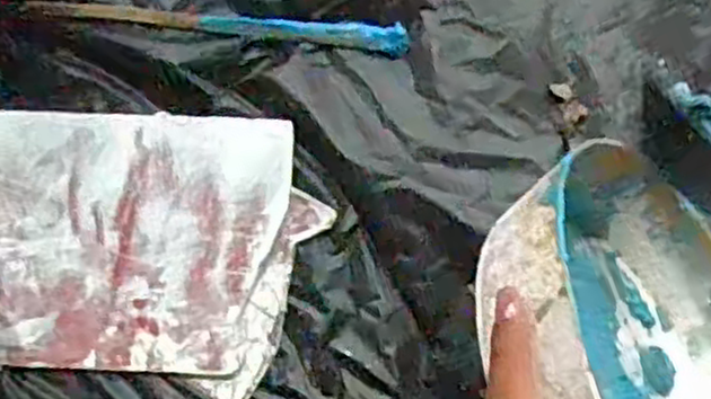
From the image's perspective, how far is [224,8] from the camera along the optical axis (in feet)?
1.525

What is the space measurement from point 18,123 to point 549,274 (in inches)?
11.96

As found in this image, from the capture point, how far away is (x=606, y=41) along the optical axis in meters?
0.457

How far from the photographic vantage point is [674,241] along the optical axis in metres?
0.417

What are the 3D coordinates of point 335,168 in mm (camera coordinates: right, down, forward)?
(-10, -16, 439)

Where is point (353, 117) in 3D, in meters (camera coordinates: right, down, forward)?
(-0.001, -0.042, 0.444)

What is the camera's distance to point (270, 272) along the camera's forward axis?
436 millimetres

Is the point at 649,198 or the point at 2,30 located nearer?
the point at 649,198

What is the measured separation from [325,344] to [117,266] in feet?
0.366

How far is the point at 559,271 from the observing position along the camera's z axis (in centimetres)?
27.9

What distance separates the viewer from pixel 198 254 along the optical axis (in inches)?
17.19

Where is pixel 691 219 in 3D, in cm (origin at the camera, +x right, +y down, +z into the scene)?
(16.2, 0.9, 41.5)

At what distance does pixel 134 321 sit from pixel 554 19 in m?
0.266

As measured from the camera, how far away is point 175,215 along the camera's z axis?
0.440 meters

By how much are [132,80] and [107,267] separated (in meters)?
0.098

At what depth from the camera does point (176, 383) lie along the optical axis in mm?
427

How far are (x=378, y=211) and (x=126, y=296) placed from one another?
0.133m

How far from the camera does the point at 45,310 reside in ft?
1.435

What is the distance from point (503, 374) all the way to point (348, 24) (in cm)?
25.0
